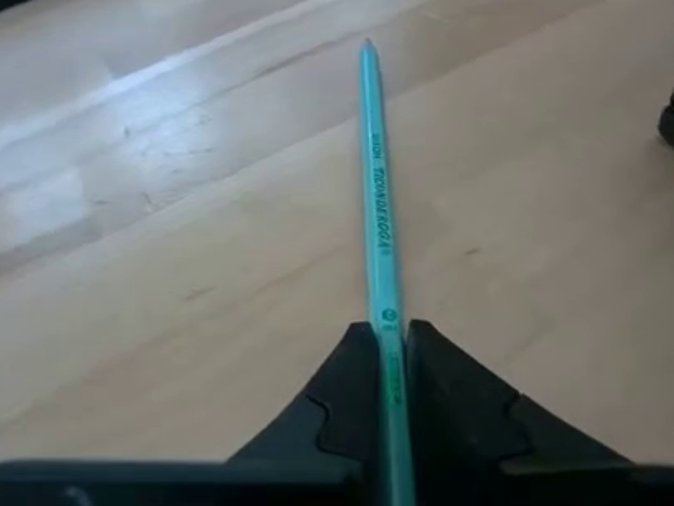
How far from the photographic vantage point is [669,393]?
0.320 ft

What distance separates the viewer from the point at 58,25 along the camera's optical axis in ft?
0.809

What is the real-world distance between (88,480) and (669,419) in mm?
97

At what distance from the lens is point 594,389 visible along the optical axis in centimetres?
10.0

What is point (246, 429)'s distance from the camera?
10.8cm

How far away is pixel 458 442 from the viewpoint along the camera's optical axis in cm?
6.5

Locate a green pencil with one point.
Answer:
(373, 187)

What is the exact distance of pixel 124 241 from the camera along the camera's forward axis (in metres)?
0.148

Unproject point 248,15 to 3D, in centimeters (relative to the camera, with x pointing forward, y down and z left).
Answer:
(22.3, -10.0, 3.8)

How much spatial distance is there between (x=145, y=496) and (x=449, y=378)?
52 millimetres

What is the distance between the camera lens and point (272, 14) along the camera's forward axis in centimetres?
22.1

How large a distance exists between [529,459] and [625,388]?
2.14 inches

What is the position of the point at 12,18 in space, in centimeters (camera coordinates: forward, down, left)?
(26.2, -11.7, 16.3)

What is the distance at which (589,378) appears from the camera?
10.2cm
